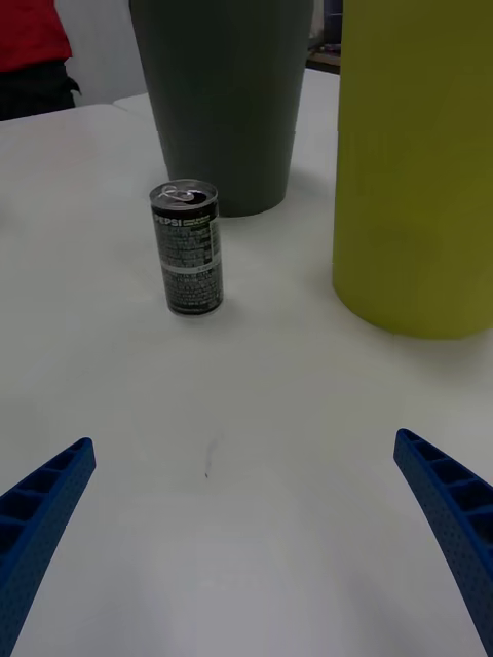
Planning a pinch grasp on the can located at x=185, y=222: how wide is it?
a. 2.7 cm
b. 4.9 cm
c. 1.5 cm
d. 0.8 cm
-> b
